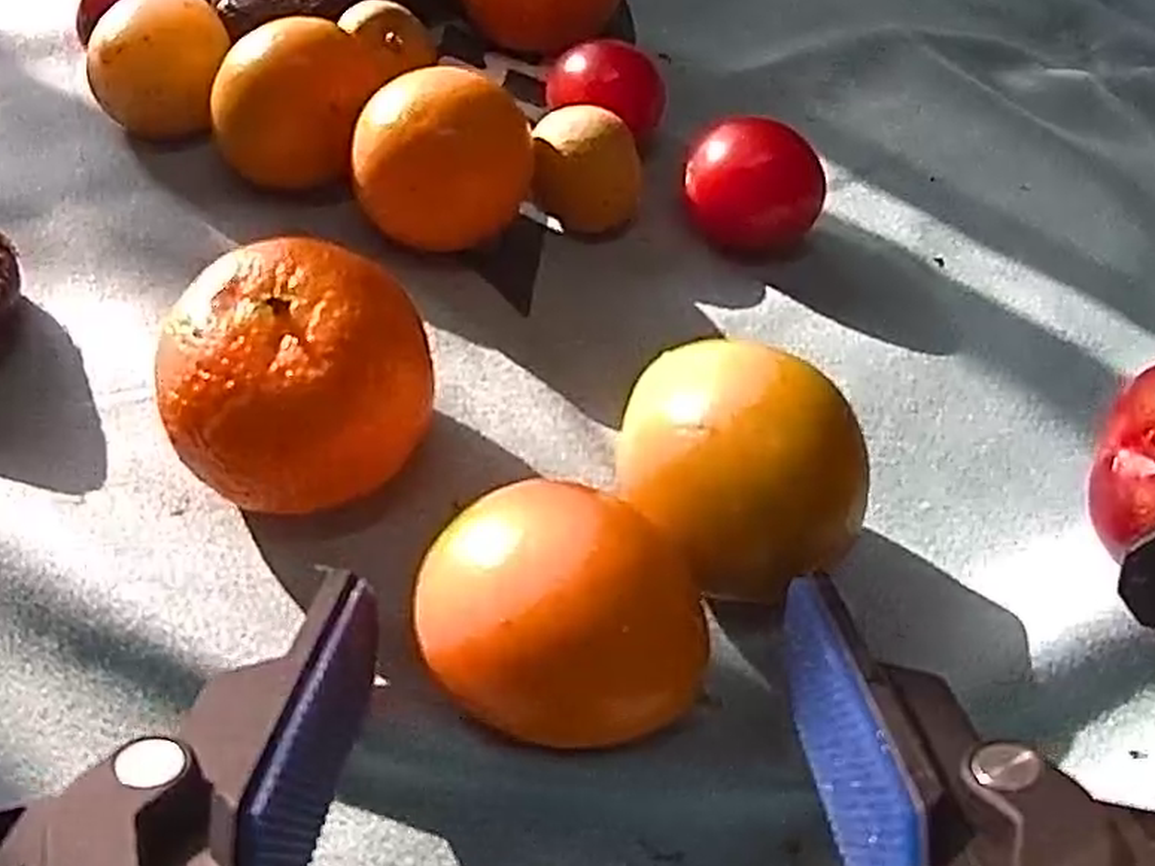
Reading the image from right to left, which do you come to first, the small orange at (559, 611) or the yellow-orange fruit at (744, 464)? the yellow-orange fruit
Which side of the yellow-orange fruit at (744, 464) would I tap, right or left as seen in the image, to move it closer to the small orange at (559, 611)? right
